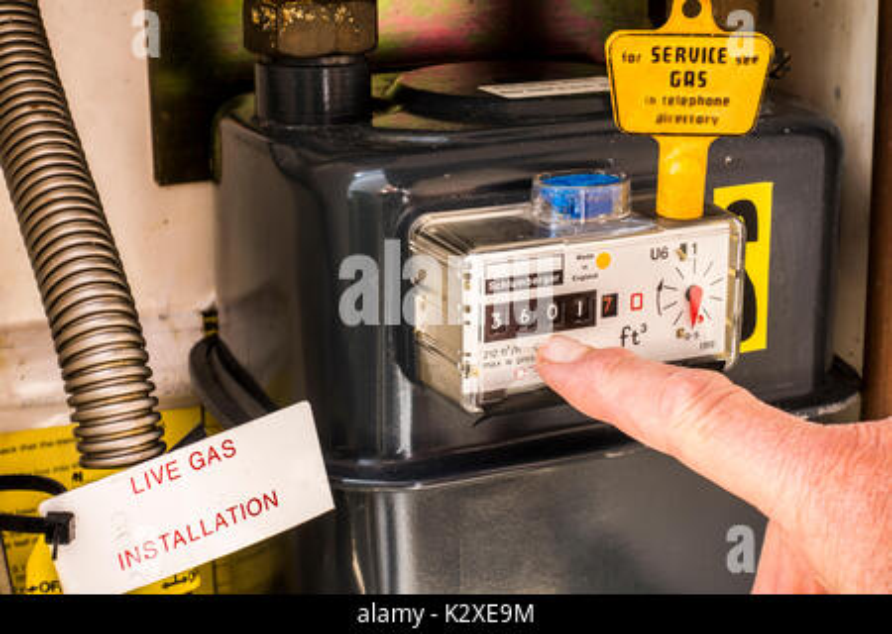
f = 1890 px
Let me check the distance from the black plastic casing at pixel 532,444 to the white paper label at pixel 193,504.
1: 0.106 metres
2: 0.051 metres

1

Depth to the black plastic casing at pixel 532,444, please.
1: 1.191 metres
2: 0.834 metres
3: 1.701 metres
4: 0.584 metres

4

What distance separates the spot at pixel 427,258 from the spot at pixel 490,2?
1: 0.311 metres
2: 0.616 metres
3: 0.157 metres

3

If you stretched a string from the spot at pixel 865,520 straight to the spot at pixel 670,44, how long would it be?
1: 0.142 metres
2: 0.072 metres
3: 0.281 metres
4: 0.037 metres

1

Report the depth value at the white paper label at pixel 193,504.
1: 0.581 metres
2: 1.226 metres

1

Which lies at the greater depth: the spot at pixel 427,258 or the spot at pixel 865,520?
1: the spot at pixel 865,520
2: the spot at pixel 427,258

2

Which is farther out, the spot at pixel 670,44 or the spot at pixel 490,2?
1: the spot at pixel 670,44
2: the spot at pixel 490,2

2

